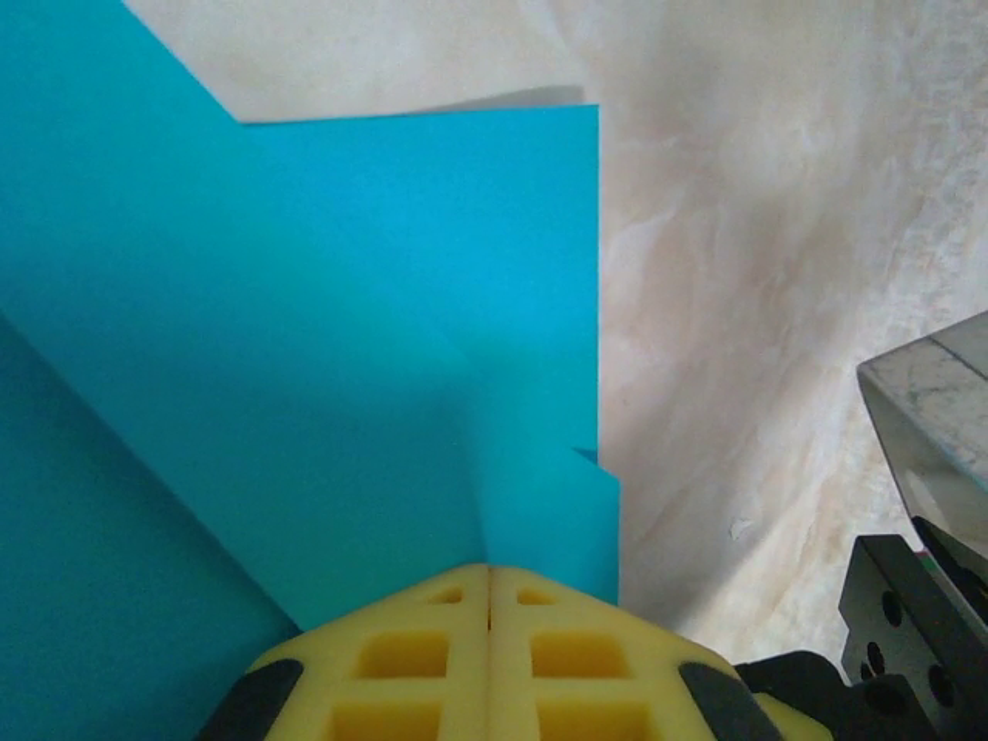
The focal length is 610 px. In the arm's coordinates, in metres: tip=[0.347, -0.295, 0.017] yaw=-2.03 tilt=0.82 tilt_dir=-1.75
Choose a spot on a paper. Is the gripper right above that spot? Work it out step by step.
Paper: at (309, 386)
Spot straight below the gripper: (488, 597)
Gap right in the image ≈ -0.028 m
Gap up in the image ≈ 0.039 m
Image right, in the arm's axes = (cos(yaw), sin(yaw)) = (cos(-2.03), sin(-2.03)) = (-0.443, -0.896)
Image up, in the arm's axes = (-sin(yaw), cos(yaw)) = (0.896, -0.443)
Move = gap right · image right + gap up · image up = -0.028 · (-0.443, -0.896) + 0.039 · (0.896, -0.443) = (0.047, 0.008) m
Target = tip + move = (0.347, -0.295) + (0.047, 0.008) = (0.394, -0.287) m
Length of the move = √(0.047² + 0.008²) = 0.048 m
Lined up (within 0.02 m)? 0.048 ≥ 0.02, so no
